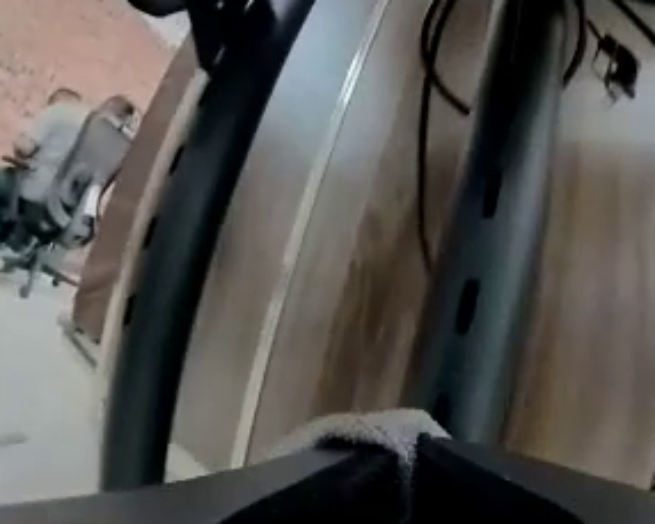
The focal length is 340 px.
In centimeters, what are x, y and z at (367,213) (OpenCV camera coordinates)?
(3.6, -4.5, 31.9)

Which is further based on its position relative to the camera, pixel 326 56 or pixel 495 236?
pixel 326 56

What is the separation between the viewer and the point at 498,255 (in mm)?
130

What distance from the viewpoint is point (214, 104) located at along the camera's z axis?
23.0cm

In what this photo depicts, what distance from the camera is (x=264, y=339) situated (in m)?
0.354

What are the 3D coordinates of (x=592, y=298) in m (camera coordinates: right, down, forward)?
(0.176, 0.026, 0.188)

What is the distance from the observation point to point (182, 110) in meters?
0.604

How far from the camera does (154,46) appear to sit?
11.191 ft

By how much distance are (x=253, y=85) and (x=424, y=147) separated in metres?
0.160

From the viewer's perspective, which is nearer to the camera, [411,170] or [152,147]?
[411,170]

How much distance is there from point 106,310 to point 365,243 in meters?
0.621

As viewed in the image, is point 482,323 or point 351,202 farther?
point 351,202

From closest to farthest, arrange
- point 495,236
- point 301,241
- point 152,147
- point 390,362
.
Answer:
point 495,236, point 390,362, point 301,241, point 152,147

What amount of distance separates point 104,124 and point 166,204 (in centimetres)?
219.6

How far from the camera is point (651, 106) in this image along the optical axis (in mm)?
182

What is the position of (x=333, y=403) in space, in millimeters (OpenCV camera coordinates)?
(2, 125, 294)

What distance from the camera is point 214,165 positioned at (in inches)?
8.90

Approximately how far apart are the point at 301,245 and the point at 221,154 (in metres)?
0.145

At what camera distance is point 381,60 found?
0.362 metres

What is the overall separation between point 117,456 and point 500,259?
0.796 ft

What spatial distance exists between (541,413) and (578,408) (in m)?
0.025

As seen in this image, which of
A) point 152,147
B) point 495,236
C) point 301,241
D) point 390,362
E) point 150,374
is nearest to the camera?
point 495,236

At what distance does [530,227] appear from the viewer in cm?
12.8
